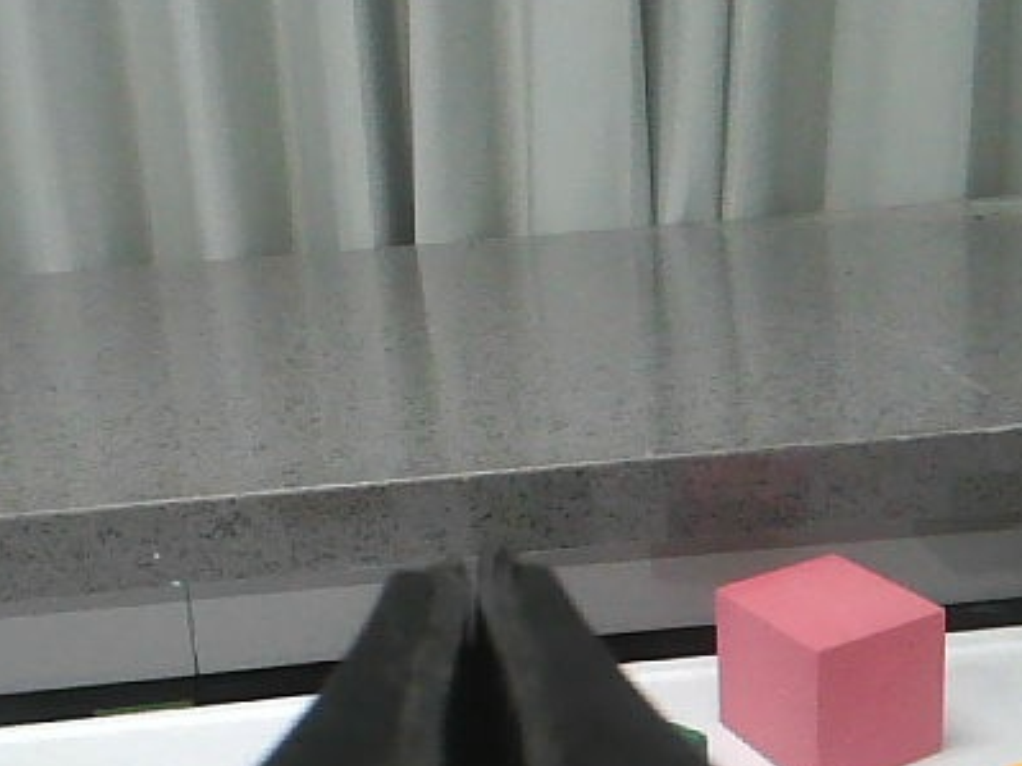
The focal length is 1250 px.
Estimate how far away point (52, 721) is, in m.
0.563
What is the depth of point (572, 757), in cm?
8.2
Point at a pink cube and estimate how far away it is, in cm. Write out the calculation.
Pixel: (828, 646)
Edge pixels: (721, 675), (941, 675)
Span in the image = 941 - 721 = 220 px
Actual span ~ 8.1 cm
Distance = focal length * actual span / span in the image = 1250 * 8.1 / 220 = 46.0 cm
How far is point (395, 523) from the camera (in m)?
0.537
